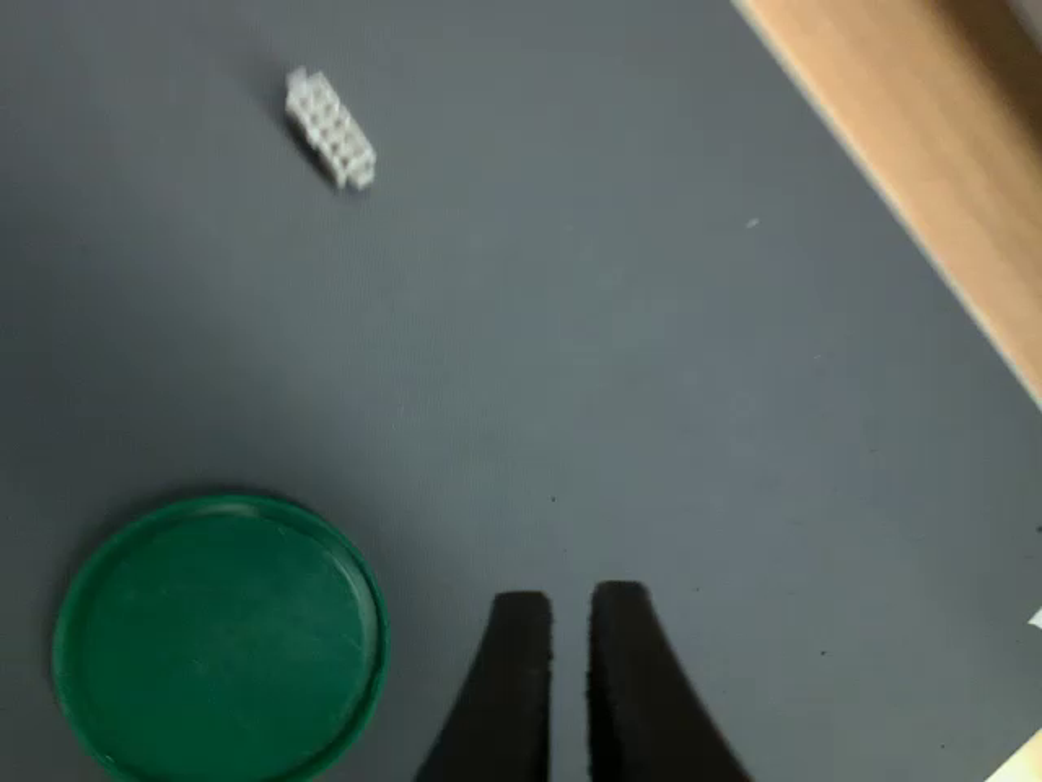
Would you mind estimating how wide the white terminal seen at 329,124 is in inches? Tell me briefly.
0.5 inches, roughly.
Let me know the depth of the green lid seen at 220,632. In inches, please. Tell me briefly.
About 10.6 inches.
